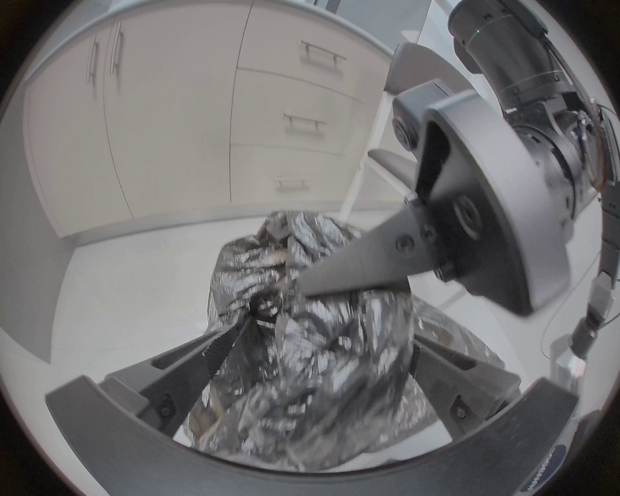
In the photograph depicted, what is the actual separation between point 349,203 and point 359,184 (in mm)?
81

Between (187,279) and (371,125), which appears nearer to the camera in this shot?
(187,279)

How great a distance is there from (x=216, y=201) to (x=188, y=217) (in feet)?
0.517

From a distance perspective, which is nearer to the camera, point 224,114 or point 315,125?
point 224,114

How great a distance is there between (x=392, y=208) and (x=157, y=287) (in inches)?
54.46

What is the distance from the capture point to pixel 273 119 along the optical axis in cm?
42.8

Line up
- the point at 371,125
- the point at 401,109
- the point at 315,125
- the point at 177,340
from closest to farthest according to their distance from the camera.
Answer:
the point at 401,109 → the point at 177,340 → the point at 315,125 → the point at 371,125

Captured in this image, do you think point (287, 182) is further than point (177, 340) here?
Yes

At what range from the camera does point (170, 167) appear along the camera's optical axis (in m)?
0.384

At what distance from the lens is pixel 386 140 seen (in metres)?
0.650

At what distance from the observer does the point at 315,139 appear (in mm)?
534

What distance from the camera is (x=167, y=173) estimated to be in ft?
1.279

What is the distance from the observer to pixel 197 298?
426 millimetres

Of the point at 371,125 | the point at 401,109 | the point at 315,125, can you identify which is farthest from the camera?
the point at 371,125

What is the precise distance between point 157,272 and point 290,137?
25.00 inches

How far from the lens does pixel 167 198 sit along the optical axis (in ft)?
1.451

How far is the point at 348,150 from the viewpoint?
623 millimetres

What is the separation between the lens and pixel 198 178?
0.457 meters

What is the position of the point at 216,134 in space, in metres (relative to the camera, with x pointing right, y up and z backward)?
(-0.272, 0.333, -0.388)

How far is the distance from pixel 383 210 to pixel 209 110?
1144 mm

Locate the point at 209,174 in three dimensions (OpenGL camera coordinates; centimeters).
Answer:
(-32.7, 24.1, -46.6)

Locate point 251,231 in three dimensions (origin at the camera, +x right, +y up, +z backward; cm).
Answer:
(-24.3, 7.4, -67.7)

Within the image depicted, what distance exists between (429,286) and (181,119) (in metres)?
1.162
